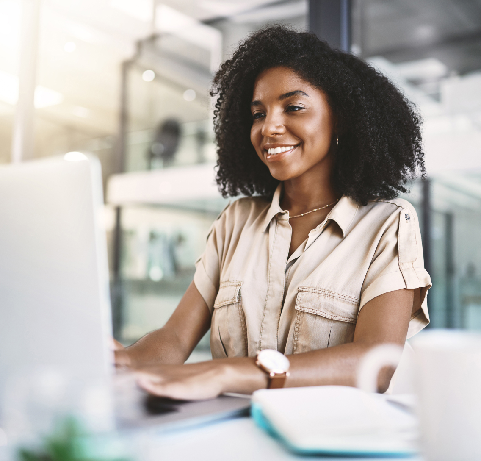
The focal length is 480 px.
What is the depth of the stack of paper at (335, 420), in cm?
58.6
